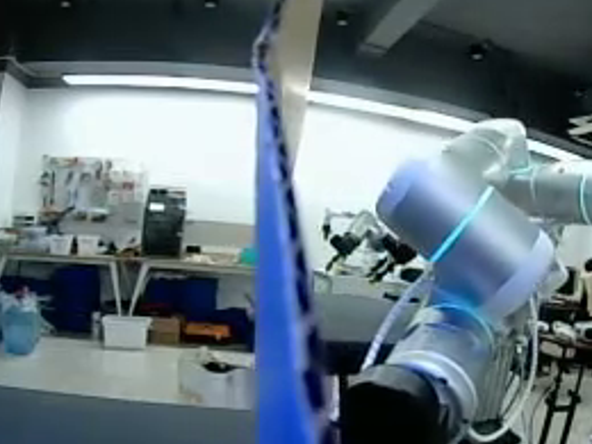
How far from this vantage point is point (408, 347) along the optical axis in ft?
1.351

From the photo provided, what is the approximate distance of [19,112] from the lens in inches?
180.94

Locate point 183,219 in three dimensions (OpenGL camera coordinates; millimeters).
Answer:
(-1043, 40, -4408)

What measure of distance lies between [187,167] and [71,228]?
1.363 m

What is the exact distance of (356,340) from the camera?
1320 mm

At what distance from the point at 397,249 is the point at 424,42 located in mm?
4021

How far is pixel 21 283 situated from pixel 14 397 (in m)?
4.175

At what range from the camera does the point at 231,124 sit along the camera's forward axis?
16.238 ft

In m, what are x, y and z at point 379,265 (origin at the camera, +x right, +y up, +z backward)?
(0.283, -0.143, -1.622)

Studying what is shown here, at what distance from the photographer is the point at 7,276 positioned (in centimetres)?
411.3

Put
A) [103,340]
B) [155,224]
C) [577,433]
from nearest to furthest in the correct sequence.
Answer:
[577,433]
[103,340]
[155,224]

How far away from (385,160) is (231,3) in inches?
89.99

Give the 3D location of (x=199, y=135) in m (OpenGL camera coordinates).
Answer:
(-0.989, 0.924, -4.902)

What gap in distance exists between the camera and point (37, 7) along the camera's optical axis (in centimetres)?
430.8

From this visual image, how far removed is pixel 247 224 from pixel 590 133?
13.478 ft

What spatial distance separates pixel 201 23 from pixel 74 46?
1315mm

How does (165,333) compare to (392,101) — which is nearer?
(165,333)

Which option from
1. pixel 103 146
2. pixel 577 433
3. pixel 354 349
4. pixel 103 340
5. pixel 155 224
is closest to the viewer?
pixel 354 349

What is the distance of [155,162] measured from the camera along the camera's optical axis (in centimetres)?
482.3

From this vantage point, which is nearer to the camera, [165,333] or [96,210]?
[165,333]

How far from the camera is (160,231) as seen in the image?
4357mm

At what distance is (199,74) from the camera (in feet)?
15.415

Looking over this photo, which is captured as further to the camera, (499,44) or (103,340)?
(499,44)
